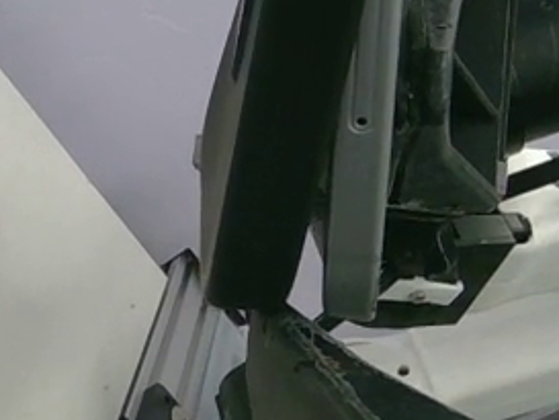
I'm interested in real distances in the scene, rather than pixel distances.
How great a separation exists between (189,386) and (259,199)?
0.579 metres

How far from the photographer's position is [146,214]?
0.809 metres

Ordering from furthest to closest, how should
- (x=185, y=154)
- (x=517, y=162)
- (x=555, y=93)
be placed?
(x=185, y=154) → (x=517, y=162) → (x=555, y=93)

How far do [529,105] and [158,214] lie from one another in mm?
528

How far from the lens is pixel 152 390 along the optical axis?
62.7 centimetres

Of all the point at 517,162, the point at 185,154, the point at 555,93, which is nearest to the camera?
the point at 555,93

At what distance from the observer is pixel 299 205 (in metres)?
0.123

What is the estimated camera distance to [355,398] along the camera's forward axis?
99 mm

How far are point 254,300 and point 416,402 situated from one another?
37mm

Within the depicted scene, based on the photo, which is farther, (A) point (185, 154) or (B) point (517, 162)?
(A) point (185, 154)

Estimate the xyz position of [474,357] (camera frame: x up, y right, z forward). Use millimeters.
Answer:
(-73, 93, 467)

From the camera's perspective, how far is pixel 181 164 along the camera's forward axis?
2.598 ft

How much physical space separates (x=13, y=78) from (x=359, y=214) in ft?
2.278

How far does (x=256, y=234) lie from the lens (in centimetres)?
12.6

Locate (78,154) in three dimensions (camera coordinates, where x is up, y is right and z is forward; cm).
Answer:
(5.0, -18.2, 78.8)

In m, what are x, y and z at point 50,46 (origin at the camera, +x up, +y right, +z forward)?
(0.144, -0.200, 0.752)

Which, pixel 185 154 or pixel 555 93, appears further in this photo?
pixel 185 154

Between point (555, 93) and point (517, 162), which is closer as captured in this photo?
point (555, 93)

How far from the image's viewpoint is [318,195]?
0.124 m

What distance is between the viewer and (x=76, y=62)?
0.758 m

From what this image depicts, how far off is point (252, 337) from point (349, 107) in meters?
0.040

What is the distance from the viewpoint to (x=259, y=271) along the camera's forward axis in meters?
0.129
